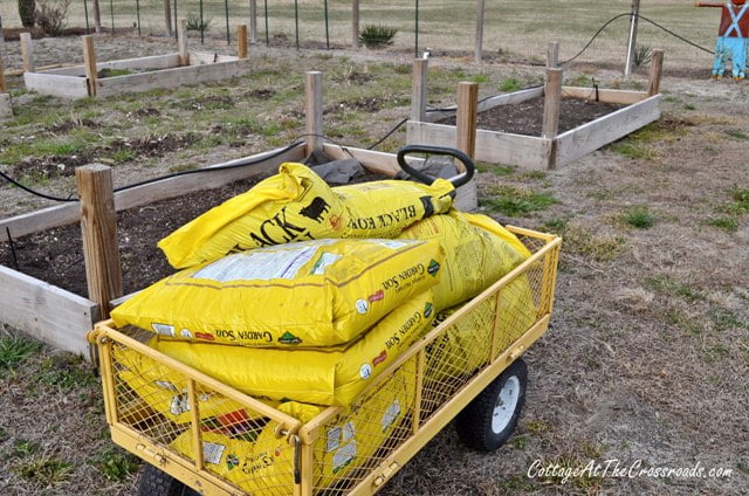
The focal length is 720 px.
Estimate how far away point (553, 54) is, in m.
9.84
